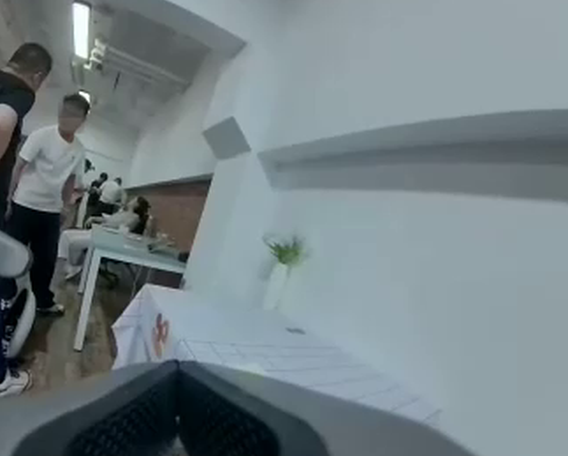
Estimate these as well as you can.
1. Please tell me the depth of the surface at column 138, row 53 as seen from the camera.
Around 296 cm.
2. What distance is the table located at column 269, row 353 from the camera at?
Around 68 cm.
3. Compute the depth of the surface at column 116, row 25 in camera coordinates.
Around 238 cm.
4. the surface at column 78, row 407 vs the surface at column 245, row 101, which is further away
The surface at column 245, row 101.
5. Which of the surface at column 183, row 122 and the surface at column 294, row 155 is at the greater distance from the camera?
The surface at column 183, row 122.
